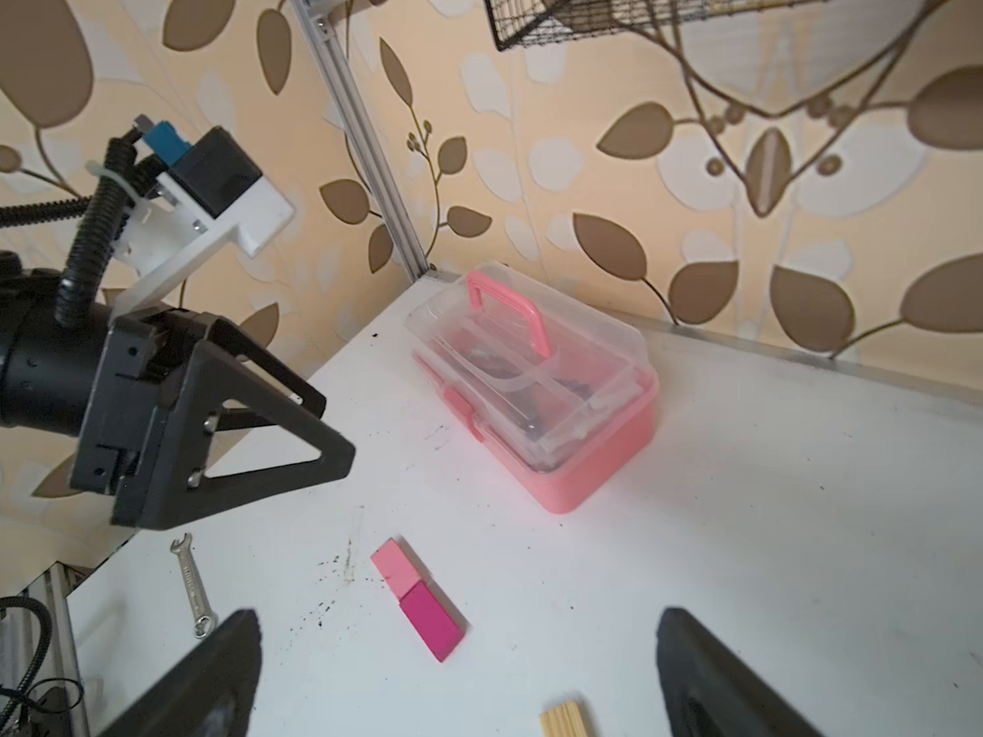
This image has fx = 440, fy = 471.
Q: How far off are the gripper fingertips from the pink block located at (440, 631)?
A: That's about 325 millimeters.
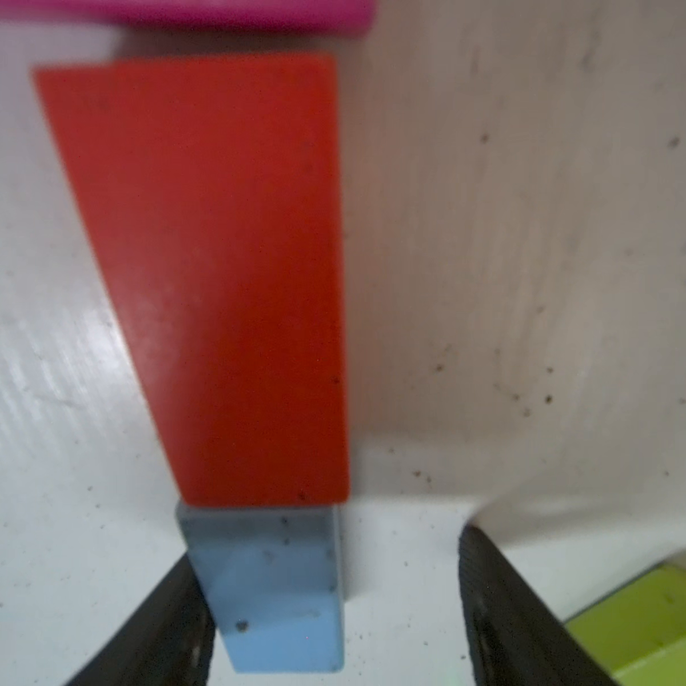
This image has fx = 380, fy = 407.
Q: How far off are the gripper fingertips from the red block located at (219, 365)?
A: That's about 64 millimeters.
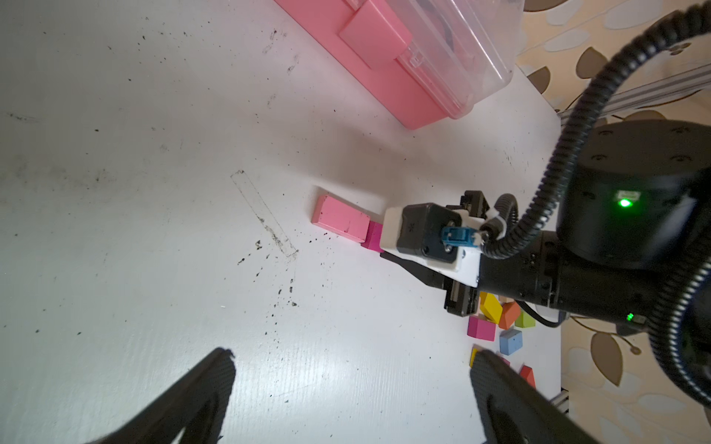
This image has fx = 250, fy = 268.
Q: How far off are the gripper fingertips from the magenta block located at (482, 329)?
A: That's about 380 millimeters.
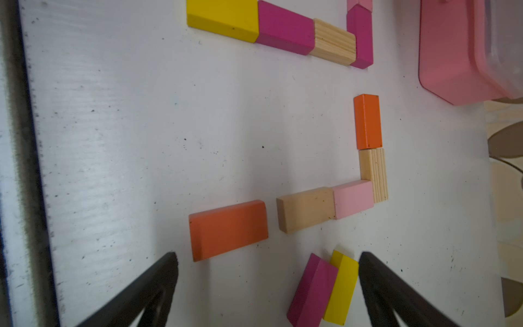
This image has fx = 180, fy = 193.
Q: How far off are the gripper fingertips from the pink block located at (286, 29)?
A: That's about 192 millimeters.
